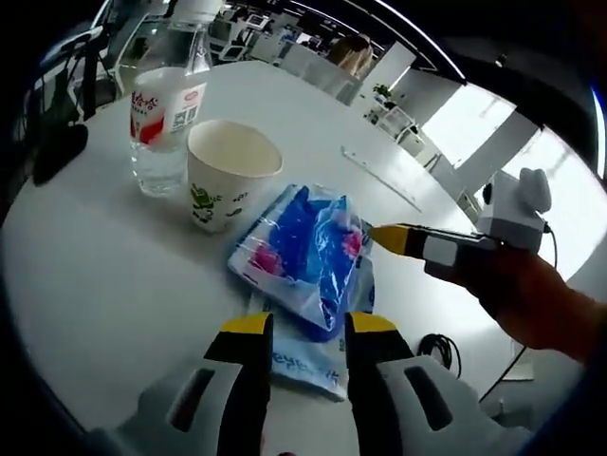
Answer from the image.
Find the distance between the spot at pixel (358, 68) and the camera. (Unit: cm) 190.8cm
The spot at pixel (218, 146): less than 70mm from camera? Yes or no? No
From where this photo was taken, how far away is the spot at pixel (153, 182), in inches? 5.3in
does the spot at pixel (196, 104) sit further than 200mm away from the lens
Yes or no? No
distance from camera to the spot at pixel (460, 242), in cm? 13.2cm
